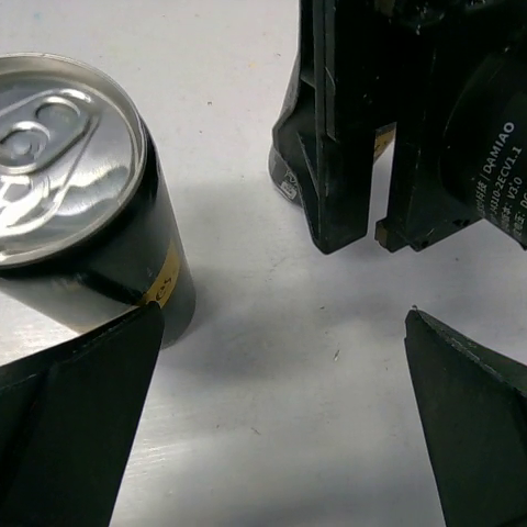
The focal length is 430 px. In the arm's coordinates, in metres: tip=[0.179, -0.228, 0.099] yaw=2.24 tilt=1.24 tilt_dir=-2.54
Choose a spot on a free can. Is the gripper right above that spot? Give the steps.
Free can: pixel (54, 187)
Going straight down, the gripper lands at: (256, 355)
Error right in the picture ≈ -0.061 m
Error up in the picture ≈ 0.015 m
Picture right, in the arm's axes = (cos(yaw), sin(yaw)) = (cos(2.24), sin(2.24)) = (-0.620, 0.784)
Picture up, in the arm's axes = (-sin(yaw), cos(yaw)) = (-0.784, -0.620)
Move = error right × picture right + error up × picture up = -0.061 × (-0.620, 0.784) + 0.015 × (-0.784, -0.620) = (0.026, -0.057) m
Target = tip + move = (0.179, -0.228) + (0.026, -0.057) = (0.205, -0.285) m
Length of the move = √(0.026² + (-0.057)²) = 0.063 m
Lined up (within 0.02 m)? 0.063 ≥ 0.02, so no
